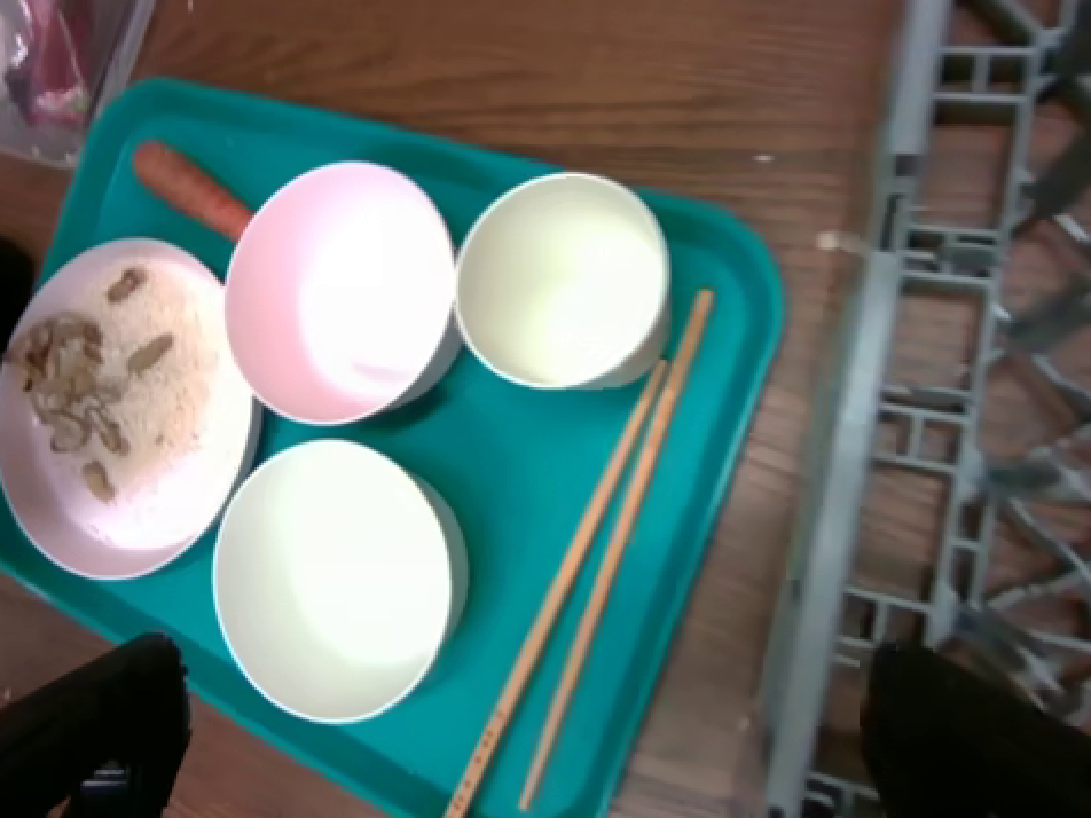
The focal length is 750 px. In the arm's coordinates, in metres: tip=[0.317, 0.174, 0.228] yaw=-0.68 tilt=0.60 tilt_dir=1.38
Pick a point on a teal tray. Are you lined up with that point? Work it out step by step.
Teal tray: at (507, 443)
Where the gripper would land, going straight down: (691, 539)
Offset right in the image ≈ -0.085 m
Offset up in the image ≈ 0.040 m
Image right, in the arm's axes = (cos(yaw), sin(yaw)) = (cos(-0.68), sin(-0.68)) = (0.778, -0.629)
Image up, in the arm's axes = (-sin(yaw), cos(yaw)) = (0.629, 0.778)
Move = offset right * image right + offset up * image up = -0.085 * (0.778, -0.629) + 0.040 * (0.629, 0.778) = (-0.041, 0.085) m
Target = tip + move = (0.317, 0.174) + (-0.041, 0.085) = (0.276, 0.259) m
Length of the move = sqrt((-0.041)^2 + 0.085^2) = 0.094 m
Lined up (within 0.02 m)? 0.094 >= 0.02, so no
